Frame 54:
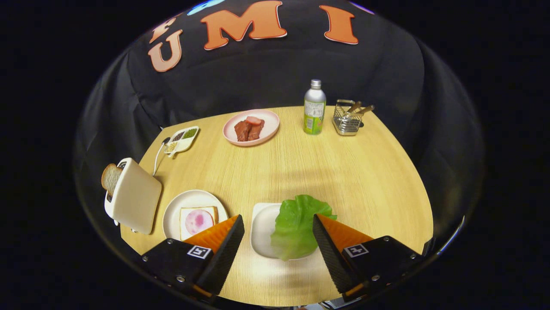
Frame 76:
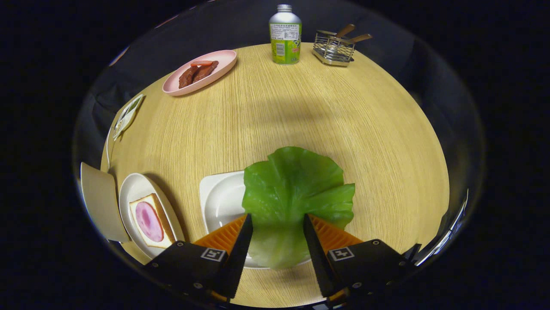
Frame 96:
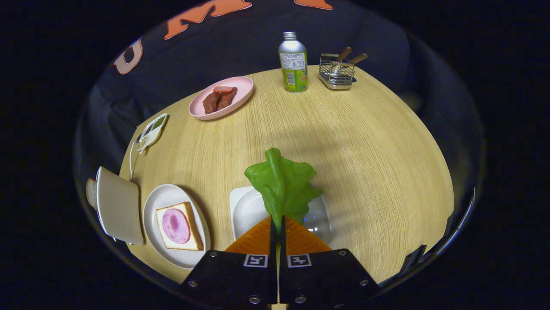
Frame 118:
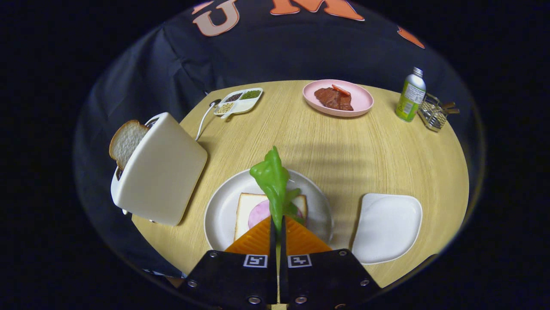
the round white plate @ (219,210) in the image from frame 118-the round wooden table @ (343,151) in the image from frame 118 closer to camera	The round white plate.
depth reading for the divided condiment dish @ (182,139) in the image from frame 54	0.48 meters.
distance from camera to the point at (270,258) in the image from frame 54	0.21 meters.
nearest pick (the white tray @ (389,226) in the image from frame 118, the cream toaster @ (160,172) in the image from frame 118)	The white tray.
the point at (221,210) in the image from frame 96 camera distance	0.21 meters.
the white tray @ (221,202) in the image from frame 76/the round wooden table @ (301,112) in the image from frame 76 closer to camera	The white tray.
